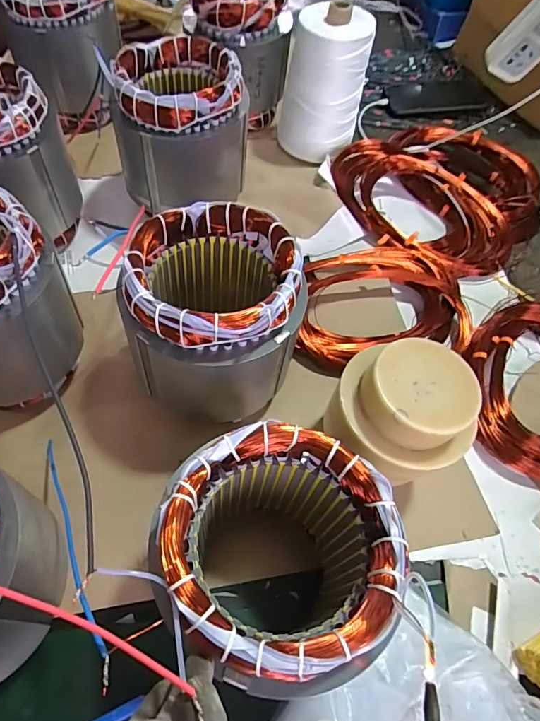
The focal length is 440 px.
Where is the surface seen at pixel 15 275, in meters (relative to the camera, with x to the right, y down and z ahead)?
(-0.197, -0.065, 0.326)

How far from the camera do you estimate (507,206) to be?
67.4 centimetres

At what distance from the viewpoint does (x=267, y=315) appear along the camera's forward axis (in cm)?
31.9

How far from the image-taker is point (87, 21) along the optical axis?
635 mm

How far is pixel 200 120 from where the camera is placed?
19.38 inches

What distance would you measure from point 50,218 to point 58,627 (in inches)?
17.14

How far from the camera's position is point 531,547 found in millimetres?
409

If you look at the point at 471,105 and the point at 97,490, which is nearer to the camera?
the point at 97,490

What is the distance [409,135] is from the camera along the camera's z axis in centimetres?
73.2

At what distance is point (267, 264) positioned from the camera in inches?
15.51

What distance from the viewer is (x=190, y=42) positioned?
1.775 feet

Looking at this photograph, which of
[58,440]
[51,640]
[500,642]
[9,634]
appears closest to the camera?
[9,634]

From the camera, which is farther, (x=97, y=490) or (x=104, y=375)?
(x=104, y=375)

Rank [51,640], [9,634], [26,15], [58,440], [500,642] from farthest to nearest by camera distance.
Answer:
[26,15]
[58,440]
[500,642]
[51,640]
[9,634]

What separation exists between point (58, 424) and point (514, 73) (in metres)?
0.721

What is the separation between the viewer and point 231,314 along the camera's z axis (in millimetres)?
315

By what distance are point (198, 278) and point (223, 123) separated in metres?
0.210

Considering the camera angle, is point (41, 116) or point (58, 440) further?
point (41, 116)

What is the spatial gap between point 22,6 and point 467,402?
2.378ft

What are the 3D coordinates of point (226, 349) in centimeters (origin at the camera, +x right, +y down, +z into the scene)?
(-3.5, -0.7, 33.6)

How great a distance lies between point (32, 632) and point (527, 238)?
0.733 m

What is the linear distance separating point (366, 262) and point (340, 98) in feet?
0.849

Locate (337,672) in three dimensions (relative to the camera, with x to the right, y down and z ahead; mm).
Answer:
(36, 168, 224)
